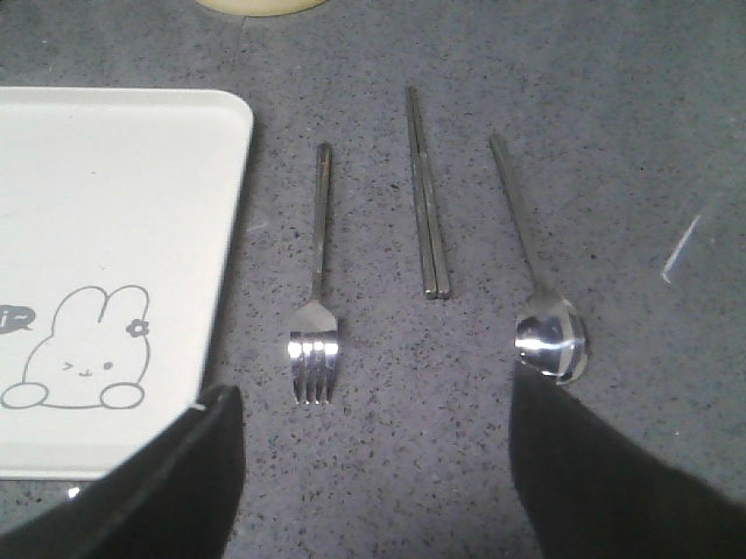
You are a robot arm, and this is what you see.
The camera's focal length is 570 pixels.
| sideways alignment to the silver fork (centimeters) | left: 3.2 |
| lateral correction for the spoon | right |
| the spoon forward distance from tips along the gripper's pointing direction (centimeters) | 17.1 |
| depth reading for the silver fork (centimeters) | 29.3 |
